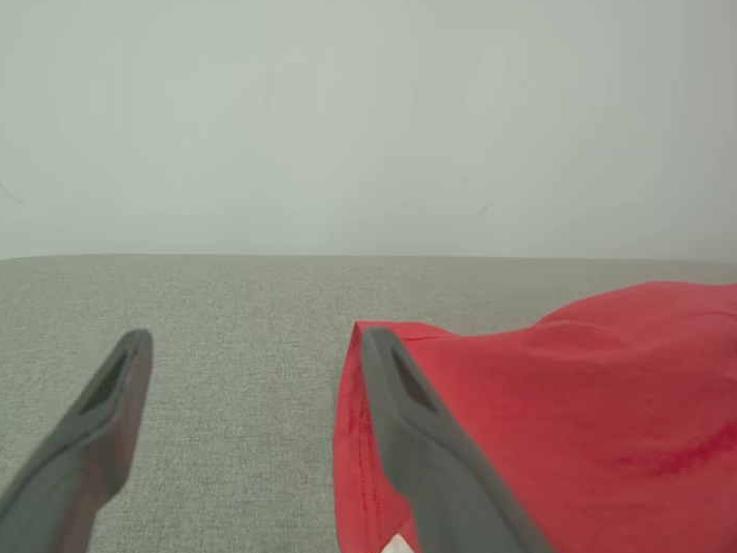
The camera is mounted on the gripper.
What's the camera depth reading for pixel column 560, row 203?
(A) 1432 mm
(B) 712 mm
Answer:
B
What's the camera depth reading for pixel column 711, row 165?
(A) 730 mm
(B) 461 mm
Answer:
A
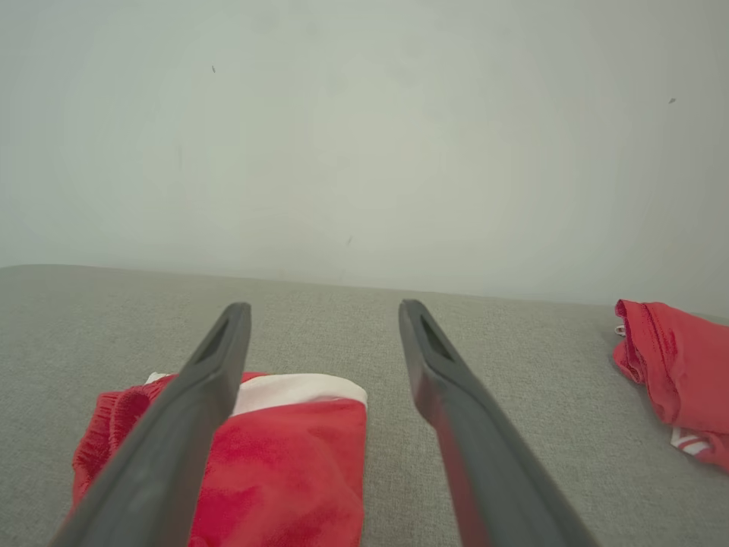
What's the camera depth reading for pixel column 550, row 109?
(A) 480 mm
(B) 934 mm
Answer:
A
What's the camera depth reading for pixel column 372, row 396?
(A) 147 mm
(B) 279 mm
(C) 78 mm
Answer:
B
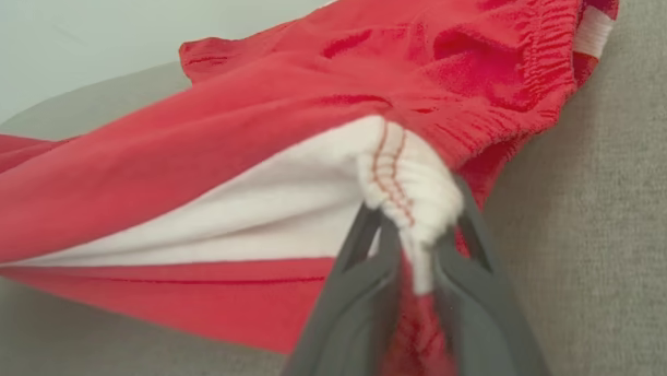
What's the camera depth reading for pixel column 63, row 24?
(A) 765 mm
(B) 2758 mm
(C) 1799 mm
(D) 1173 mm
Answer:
A
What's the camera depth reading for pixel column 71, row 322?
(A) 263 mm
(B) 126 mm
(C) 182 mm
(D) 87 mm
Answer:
A
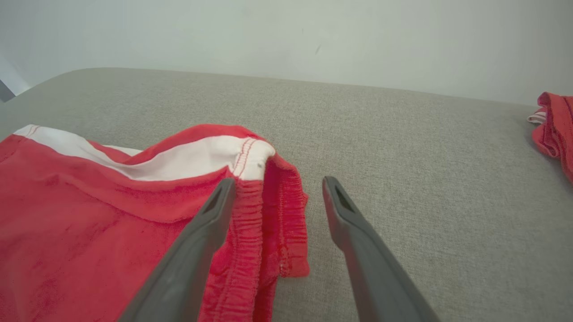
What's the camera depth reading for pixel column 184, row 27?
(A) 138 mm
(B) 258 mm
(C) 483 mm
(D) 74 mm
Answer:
C
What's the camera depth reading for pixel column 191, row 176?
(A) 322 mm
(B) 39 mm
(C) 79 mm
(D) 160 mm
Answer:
D
